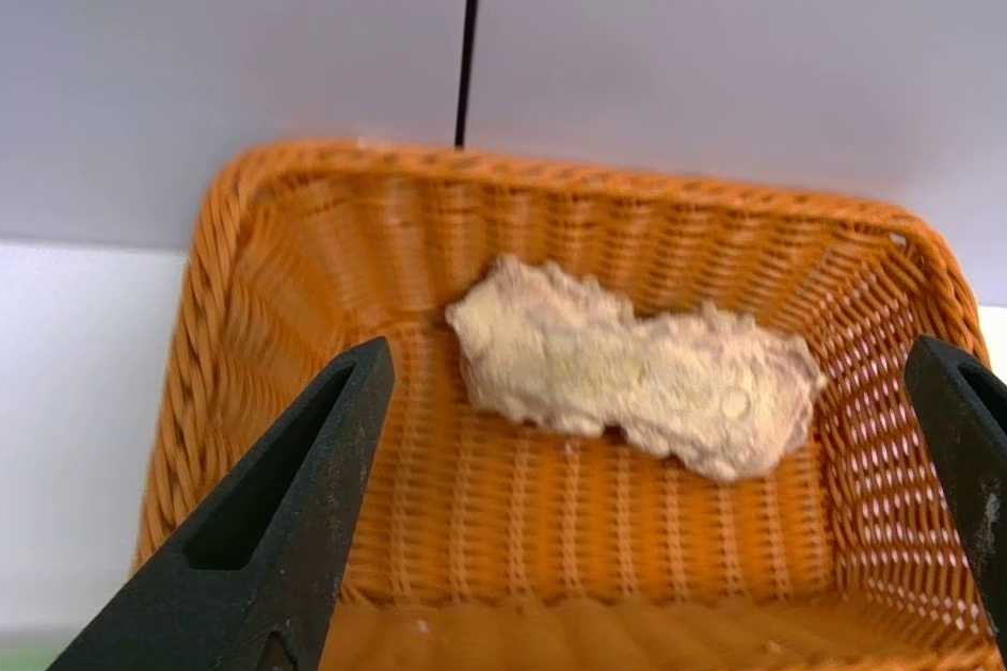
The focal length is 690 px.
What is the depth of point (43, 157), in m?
0.25
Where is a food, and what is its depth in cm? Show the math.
Location: (702, 382)
Edges: (446, 316), (810, 419)
Apparent span = sqrt((810 - 446)^2 + (419 - 316)^2) = 378 px
Physical span ≈ 15.5 cm
Depth = focal length * physical span / apparent span = 690 * 15.5 / 378 = 28.3 cm
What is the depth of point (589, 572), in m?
0.29
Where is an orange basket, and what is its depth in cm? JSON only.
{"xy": [593, 595], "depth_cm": 28.7}
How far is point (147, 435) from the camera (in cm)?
28.2
